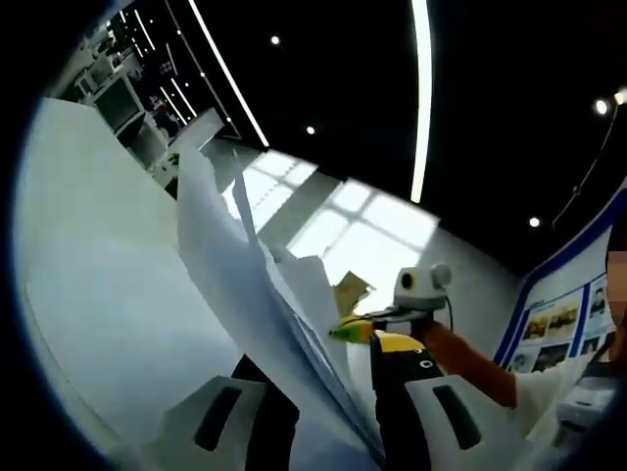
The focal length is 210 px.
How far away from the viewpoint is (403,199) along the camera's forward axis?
3115mm

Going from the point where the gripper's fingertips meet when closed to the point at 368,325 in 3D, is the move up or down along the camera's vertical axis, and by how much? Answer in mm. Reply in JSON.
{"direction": "down", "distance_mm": 55}

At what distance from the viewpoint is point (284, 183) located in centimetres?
379.9

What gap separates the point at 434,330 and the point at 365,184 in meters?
3.33

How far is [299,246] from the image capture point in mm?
3052

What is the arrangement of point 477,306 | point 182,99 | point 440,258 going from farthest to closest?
point 182,99, point 440,258, point 477,306

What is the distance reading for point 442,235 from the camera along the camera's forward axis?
267.6cm

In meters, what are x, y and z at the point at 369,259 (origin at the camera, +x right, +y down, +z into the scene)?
(0.507, 0.307, 2.745)

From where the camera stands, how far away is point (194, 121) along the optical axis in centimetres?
383.5

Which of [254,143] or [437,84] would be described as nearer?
[437,84]

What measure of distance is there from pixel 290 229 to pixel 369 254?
1311mm

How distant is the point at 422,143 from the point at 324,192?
2.00 meters

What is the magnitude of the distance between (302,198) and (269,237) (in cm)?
87.7

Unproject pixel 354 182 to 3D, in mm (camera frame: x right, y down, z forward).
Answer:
(380, -946, 3483)

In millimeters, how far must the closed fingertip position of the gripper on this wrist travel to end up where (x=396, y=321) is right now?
156

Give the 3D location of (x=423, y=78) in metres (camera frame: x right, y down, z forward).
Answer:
(0.735, -1.274, 1.171)

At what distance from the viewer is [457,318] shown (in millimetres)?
2067

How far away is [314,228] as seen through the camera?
3.16m

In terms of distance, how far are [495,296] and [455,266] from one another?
2.499 feet

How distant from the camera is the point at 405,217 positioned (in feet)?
9.69

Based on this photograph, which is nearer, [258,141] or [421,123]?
[421,123]

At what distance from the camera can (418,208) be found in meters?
2.98

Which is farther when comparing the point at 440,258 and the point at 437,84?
the point at 440,258

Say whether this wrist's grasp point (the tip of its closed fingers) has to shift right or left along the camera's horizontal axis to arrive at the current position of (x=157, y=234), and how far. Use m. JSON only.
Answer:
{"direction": "left", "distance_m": 0.310}

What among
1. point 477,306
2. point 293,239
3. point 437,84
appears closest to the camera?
point 437,84

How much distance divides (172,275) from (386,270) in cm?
260.3

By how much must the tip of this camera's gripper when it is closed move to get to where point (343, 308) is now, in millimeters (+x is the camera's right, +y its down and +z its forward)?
(97, 560, 1558)
